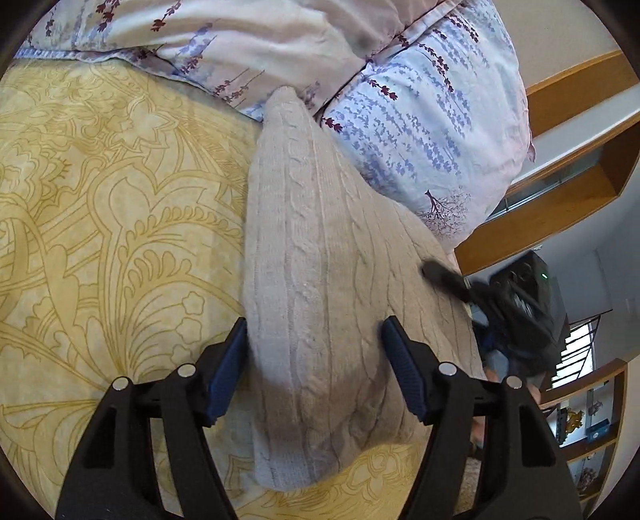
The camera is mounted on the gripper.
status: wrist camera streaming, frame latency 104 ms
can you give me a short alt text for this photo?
a gripper's view of a beige cable-knit item lying on a bed.
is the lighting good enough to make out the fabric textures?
yes, the scene is bright enough to see the fabric textures clearly.
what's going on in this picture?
black gripper fingers are reaching over a beige cable-knit item on a bed with a yellow patterned cover and floral pillows, with another gripper device and wooden shelves off to the right.
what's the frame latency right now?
104 ms
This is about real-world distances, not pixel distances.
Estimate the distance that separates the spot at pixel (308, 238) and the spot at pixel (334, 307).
0.034m.
